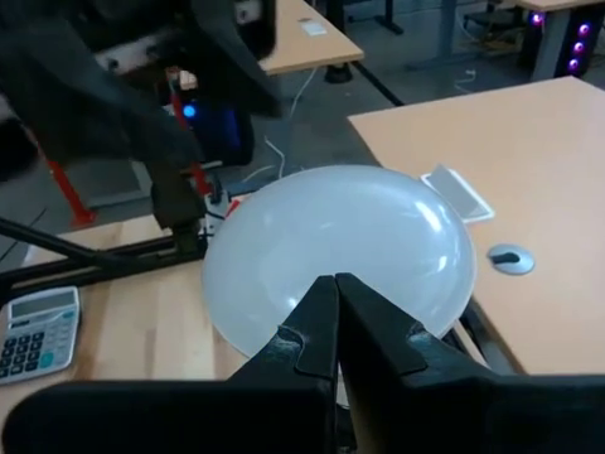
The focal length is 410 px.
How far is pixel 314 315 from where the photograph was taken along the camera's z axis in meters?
0.080

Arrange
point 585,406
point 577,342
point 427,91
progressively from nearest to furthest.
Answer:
1. point 585,406
2. point 577,342
3. point 427,91

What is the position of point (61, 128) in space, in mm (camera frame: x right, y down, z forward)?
(-99, -41, 170)

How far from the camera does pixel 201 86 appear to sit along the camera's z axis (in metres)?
0.212

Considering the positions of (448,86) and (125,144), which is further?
(448,86)

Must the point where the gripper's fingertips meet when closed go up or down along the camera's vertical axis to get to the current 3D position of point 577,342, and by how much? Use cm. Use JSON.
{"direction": "down", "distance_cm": 14.5}

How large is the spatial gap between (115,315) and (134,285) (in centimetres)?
7.0

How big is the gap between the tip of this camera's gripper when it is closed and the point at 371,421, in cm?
3.8

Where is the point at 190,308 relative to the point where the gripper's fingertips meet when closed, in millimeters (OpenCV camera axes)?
(-202, 120, 594)

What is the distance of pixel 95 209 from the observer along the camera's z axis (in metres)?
2.282

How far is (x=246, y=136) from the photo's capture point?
235.6cm

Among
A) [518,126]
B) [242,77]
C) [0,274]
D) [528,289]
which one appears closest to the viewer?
[242,77]

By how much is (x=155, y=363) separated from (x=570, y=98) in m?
1.231

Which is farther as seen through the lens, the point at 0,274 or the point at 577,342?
the point at 0,274

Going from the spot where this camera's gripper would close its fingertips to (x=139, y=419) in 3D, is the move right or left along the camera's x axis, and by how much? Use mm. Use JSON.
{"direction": "left", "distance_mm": 26}

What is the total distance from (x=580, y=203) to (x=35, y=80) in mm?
908

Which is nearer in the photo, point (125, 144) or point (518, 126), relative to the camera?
point (125, 144)

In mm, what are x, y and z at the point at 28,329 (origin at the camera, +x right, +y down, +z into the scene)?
(-444, 167, 668)

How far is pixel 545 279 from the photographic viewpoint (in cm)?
66.4

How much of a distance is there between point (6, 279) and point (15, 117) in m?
0.717

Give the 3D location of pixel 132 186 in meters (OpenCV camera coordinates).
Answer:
(-0.962, -0.233, 2.348)

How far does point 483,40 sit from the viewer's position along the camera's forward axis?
11.619ft

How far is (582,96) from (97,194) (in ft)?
7.450

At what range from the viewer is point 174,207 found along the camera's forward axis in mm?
710

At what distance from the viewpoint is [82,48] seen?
0.535ft

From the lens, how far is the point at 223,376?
599 mm

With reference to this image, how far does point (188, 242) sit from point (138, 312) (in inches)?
5.94
